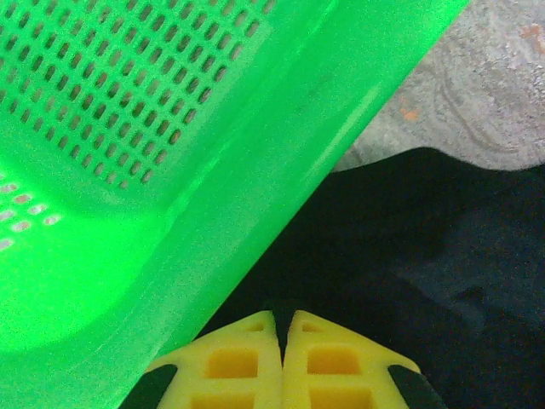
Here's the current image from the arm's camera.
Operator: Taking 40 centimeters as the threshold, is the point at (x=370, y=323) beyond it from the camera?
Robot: no
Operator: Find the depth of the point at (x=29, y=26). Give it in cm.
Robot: Maybe 14.5 centimeters.
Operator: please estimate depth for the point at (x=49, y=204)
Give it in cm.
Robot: Somewhere near 16.3 centimeters.
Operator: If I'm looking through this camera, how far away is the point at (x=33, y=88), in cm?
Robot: Estimated at 15.3 centimeters.
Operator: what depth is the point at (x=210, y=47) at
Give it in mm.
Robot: It's roughly 149 millimeters from the lens.
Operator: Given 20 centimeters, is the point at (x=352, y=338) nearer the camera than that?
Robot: yes
